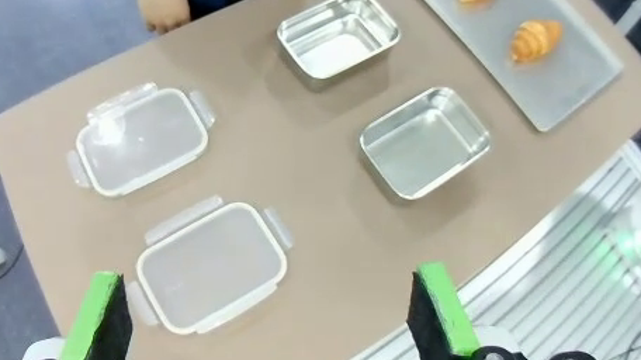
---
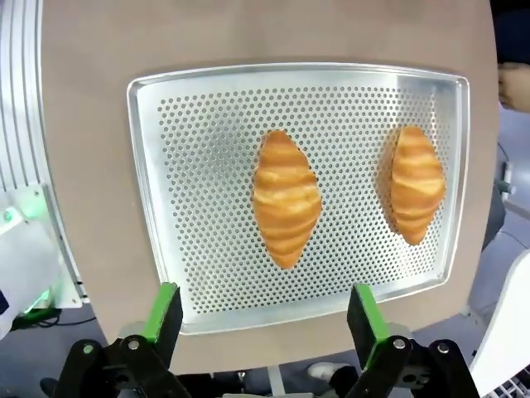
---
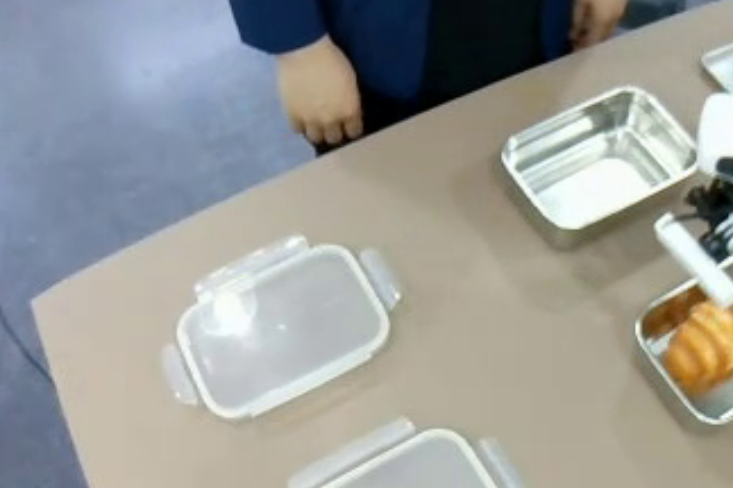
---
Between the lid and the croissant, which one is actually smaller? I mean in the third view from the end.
croissant

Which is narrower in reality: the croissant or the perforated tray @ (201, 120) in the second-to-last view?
croissant

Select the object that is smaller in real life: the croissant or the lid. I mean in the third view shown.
croissant

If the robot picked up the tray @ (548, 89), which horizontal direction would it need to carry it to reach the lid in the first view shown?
left

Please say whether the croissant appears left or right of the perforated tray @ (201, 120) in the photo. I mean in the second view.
right

